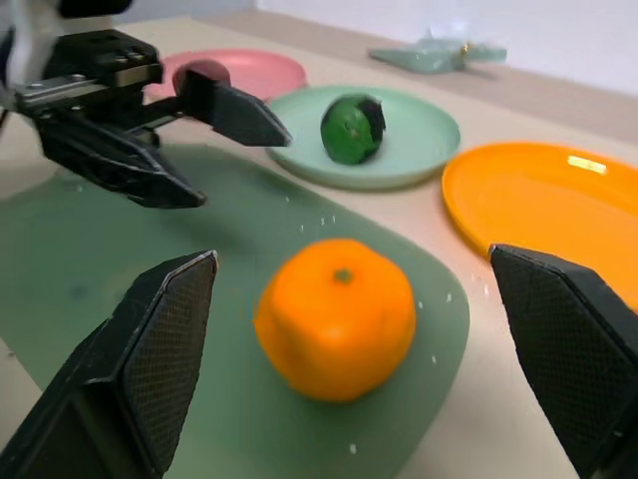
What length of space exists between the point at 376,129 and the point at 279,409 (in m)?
0.24

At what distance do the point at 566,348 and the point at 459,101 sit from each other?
18.86 inches

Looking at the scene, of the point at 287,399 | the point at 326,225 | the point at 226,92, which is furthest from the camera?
the point at 326,225

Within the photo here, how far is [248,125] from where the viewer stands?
222 mm

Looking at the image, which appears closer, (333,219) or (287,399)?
(287,399)

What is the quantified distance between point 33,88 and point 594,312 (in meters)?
0.21

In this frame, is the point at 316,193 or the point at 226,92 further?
the point at 316,193

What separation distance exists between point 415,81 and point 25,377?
0.53 m

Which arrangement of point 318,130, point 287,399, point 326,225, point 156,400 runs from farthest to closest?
point 318,130
point 326,225
point 287,399
point 156,400

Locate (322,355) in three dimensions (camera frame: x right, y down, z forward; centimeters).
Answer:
(0.3, 4.5, 15.2)

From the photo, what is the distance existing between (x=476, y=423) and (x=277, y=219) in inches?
6.98

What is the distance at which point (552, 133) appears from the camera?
0.43 meters

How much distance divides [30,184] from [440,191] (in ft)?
1.07

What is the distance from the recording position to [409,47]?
645 mm

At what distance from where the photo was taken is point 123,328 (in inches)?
2.51

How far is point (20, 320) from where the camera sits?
20.9cm

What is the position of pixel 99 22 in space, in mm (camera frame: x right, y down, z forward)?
(-107, -108, 194)

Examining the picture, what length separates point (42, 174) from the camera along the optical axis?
1.042 feet

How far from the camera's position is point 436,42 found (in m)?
0.65

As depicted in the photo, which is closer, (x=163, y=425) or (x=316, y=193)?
(x=163, y=425)

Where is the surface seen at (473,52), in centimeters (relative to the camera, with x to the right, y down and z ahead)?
(23.6, -27.6, 57.9)

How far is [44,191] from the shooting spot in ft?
0.98

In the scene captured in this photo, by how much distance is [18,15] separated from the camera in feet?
0.56
